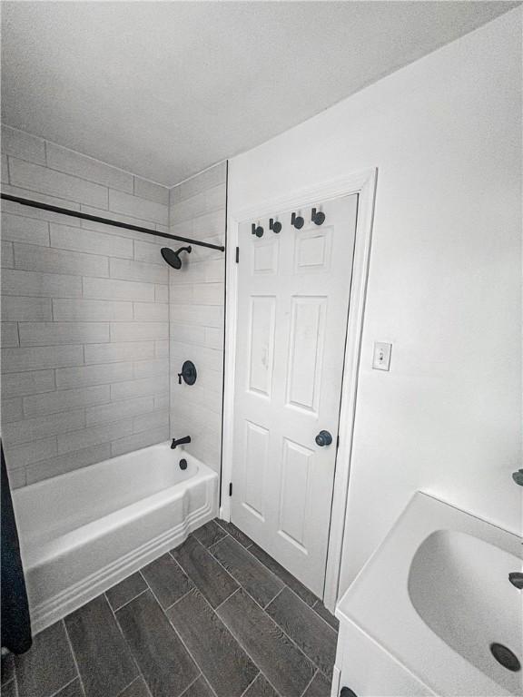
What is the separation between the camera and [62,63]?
110 centimetres

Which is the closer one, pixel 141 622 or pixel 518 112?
pixel 518 112

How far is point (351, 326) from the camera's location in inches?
49.1

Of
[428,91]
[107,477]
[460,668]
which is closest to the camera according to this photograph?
[460,668]

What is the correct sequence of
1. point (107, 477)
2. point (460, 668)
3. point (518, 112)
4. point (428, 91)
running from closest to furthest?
1. point (460, 668)
2. point (518, 112)
3. point (428, 91)
4. point (107, 477)

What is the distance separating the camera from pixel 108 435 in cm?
208

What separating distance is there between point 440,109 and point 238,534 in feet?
8.02

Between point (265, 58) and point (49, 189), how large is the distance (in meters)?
1.46

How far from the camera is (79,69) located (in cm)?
112

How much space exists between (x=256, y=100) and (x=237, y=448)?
6.28 feet

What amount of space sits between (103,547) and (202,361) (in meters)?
1.20

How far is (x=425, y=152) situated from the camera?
101 cm

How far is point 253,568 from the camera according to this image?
1647 mm

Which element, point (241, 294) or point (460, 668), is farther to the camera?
point (241, 294)

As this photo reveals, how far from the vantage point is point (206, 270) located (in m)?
1.96

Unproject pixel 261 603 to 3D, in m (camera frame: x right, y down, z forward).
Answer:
(0.00, 1.34, 1.45)

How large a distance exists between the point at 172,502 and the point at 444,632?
4.93ft

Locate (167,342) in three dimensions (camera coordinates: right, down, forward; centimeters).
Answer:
(-80, -5, 234)

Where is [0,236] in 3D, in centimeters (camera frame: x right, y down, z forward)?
(-145, -62, 154)

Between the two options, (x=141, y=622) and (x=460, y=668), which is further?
(x=141, y=622)

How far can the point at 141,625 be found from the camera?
1328 millimetres

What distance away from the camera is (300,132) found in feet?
4.51

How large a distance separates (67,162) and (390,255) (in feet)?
6.52
